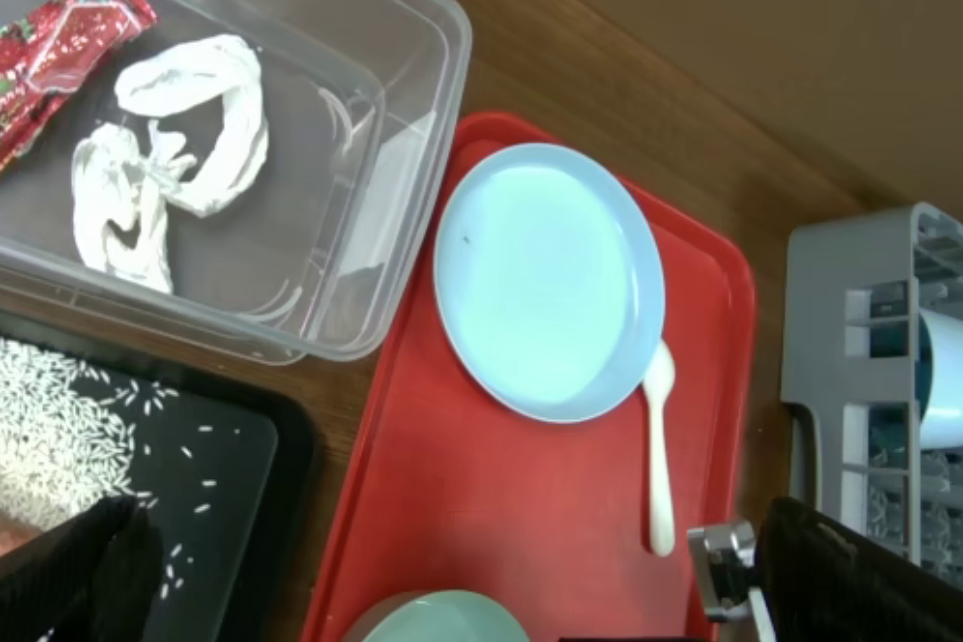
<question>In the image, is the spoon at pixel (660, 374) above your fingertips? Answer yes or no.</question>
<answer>yes</answer>
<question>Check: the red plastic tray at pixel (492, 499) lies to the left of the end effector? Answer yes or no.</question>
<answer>no</answer>
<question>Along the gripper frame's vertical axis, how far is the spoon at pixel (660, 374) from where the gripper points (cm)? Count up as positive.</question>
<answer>-17.3</answer>
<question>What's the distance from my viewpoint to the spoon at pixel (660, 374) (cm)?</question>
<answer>45.9</answer>
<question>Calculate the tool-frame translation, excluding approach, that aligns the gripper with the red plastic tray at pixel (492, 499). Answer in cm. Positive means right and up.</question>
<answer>(2.2, -20.4)</answer>
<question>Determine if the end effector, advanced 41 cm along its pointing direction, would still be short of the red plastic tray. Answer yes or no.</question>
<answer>no</answer>
